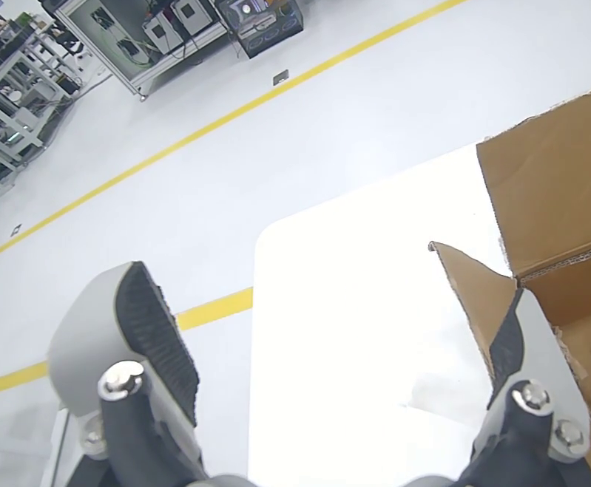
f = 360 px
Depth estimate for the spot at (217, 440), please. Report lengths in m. 1.20
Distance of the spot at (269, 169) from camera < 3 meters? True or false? True.
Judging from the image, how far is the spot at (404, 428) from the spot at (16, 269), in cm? 334
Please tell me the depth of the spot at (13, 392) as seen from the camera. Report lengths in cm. 197
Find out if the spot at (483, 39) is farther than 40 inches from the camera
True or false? True.
